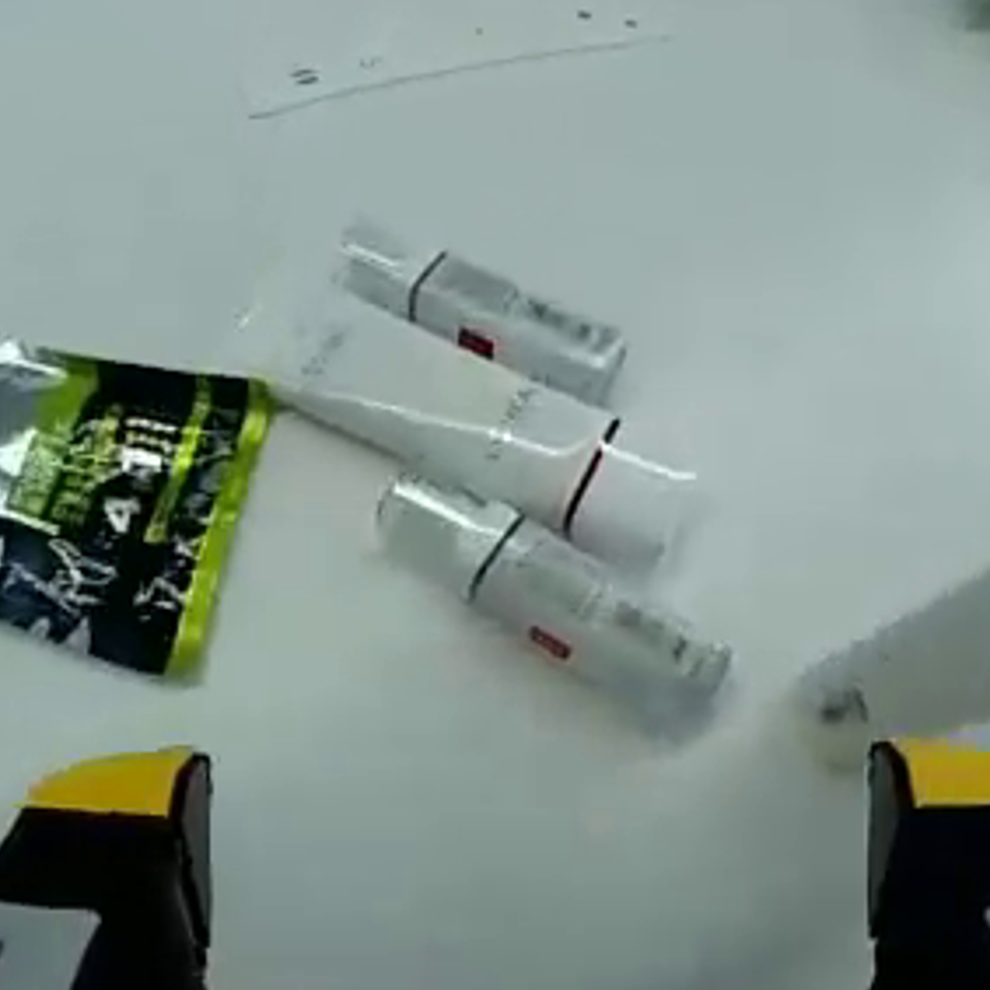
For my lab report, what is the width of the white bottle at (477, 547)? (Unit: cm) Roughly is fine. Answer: 3
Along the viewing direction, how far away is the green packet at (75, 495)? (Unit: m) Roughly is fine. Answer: 0.24
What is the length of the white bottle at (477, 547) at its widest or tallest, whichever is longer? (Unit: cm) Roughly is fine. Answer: 12
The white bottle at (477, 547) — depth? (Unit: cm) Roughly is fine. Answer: 23
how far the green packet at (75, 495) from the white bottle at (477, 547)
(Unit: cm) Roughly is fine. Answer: 16
